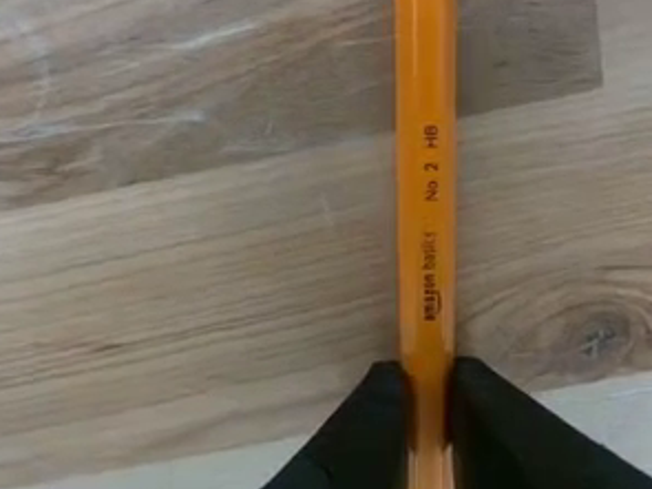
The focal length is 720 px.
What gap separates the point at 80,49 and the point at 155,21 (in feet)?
0.035

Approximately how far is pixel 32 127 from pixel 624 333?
9.0 centimetres

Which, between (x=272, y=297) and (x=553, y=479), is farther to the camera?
(x=272, y=297)

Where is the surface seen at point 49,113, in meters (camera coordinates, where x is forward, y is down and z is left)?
(0.099, -0.018, 0.037)

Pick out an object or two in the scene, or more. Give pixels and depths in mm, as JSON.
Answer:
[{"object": "orange pencil", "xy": [423, 195], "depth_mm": 96}]

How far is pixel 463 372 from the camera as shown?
0.325 feet

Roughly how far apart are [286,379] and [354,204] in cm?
2.9

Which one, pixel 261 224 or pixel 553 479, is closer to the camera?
pixel 553 479

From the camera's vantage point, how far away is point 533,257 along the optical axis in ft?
0.335

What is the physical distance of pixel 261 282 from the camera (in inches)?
4.13

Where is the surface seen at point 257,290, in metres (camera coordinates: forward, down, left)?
(0.105, 0.007, 0.010)

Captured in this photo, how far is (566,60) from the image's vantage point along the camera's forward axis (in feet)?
0.309

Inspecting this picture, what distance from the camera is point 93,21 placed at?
95 millimetres

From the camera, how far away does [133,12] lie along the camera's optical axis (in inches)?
3.73

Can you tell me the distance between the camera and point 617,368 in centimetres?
10.7

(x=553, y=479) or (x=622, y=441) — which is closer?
(x=553, y=479)

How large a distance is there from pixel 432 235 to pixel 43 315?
2.31 inches

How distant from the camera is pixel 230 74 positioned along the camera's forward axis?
0.096m
